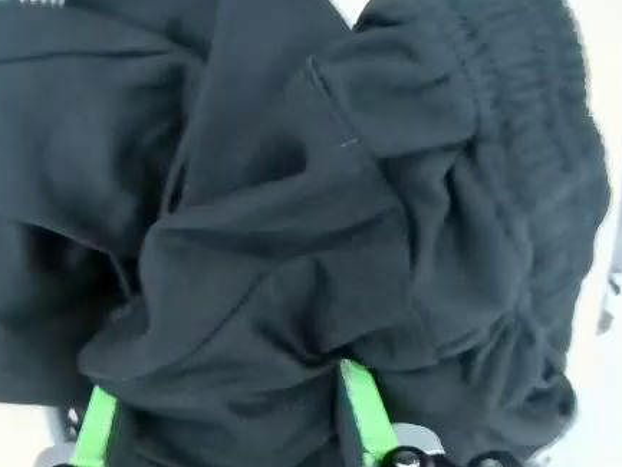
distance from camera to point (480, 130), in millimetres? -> 123 millimetres from the camera.
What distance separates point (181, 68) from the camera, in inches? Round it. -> Estimated at 5 inches.
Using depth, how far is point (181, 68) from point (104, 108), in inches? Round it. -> Roughly 1 inch.
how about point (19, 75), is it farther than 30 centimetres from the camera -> nope
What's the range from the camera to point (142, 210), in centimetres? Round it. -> It's about 13 centimetres away.
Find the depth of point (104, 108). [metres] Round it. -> 0.13 metres.
